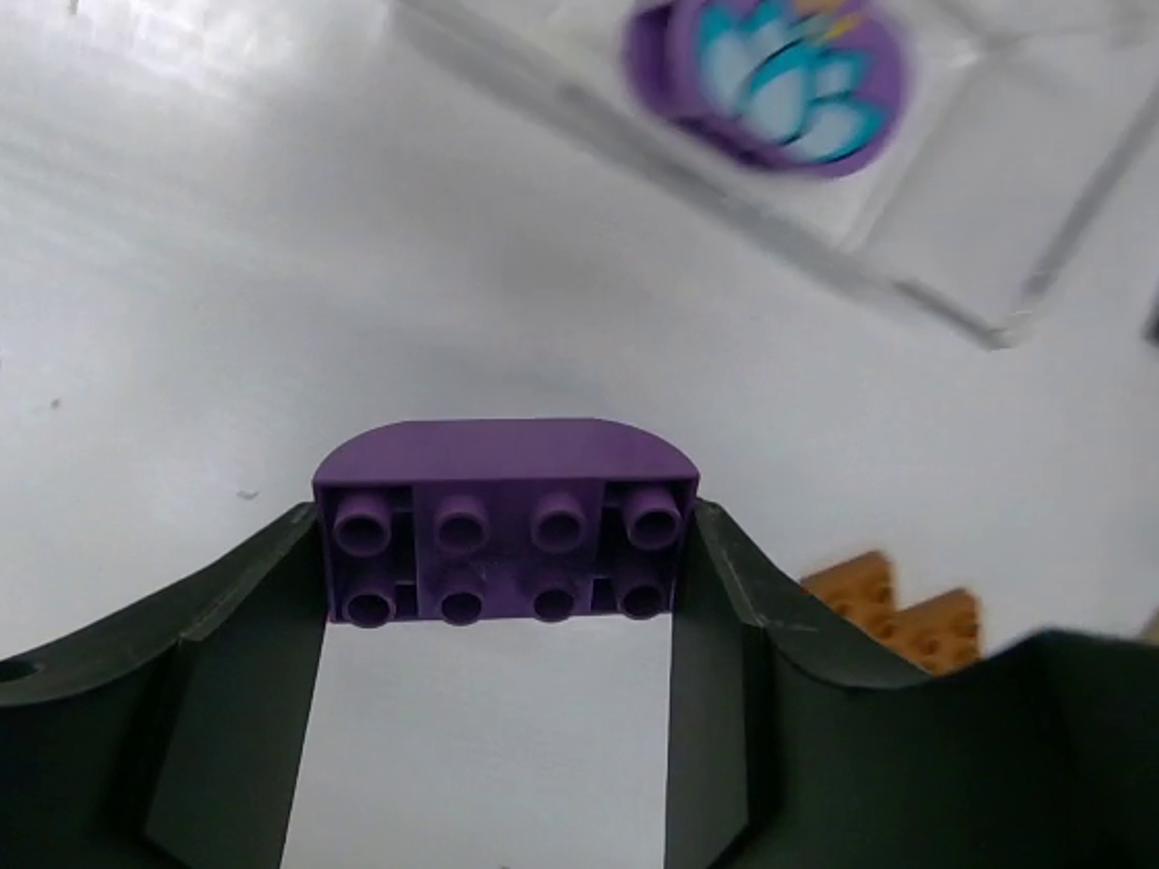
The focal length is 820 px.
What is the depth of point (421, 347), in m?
0.225
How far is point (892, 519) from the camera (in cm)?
28.0
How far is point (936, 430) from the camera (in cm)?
27.1
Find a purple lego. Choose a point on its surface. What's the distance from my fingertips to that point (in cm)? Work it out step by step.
Where the fingertips would meet: pixel (468, 528), depth ≈ 14.9 cm
Purple lego: pixel (550, 521), depth ≈ 13.7 cm
Forward = object depth - fingertip depth = 13.7 - 14.9 = -1.2 cm
Right of the fingertips ≈ 1.4 cm
Down from the fingertips ≈ -0.2 cm
Straight-line distance = √(forward² + right² + down²) = √((-1.2)² + 1.4² + (-0.2)²) = 1.9 cm
